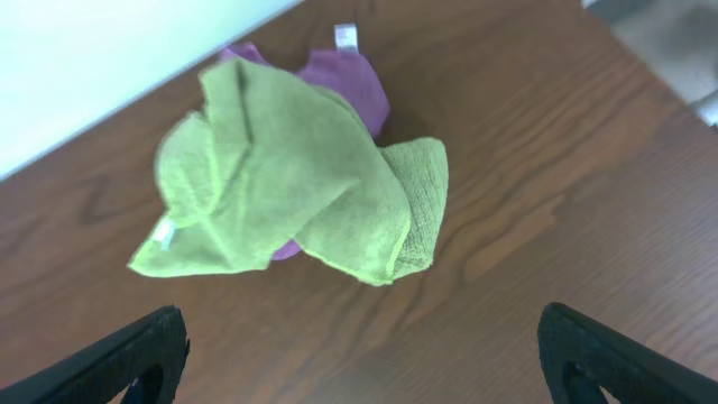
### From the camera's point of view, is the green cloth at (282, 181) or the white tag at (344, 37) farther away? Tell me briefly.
I think the white tag.

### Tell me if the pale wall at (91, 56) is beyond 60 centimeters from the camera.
Nope

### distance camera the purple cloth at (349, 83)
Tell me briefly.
Approximately 34.9 centimeters.

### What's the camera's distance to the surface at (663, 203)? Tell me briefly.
That's 31.5 centimeters.

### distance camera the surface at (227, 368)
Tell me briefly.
Depth: 31.7 centimeters.

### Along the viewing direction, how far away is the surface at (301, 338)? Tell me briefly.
About 31.7 centimeters from the camera.

